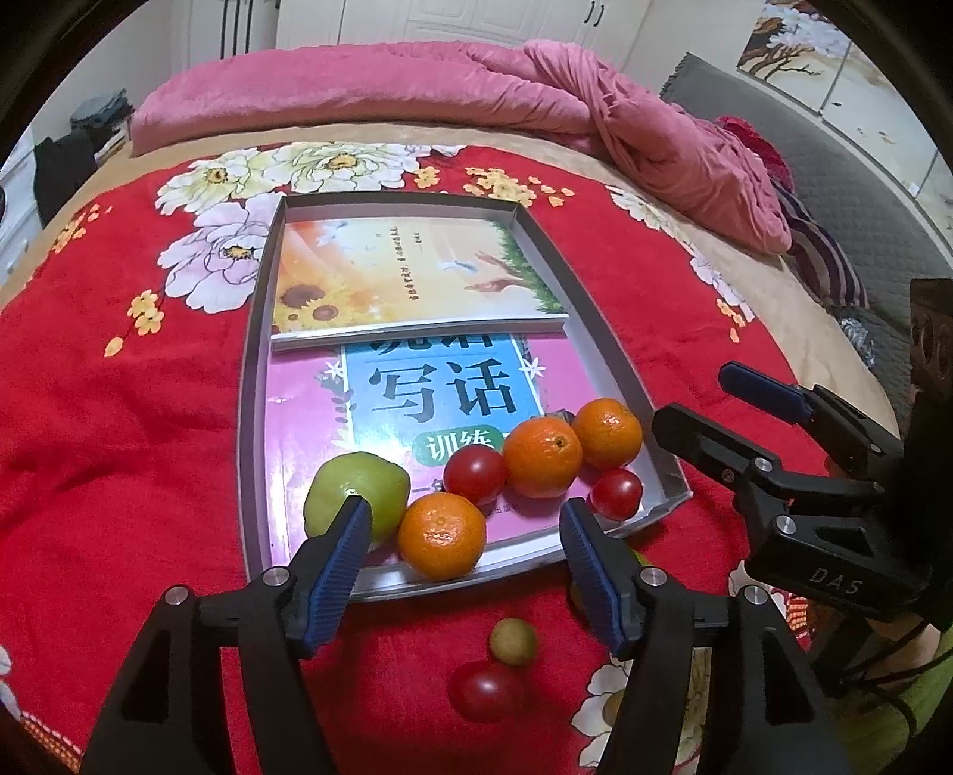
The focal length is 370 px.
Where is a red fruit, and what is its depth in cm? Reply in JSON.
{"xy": [475, 472], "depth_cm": 16.8}
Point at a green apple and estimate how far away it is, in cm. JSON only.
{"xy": [365, 474], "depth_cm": 14.1}
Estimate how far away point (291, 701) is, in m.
0.040
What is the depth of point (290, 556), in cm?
14.6
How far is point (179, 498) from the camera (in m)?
0.146
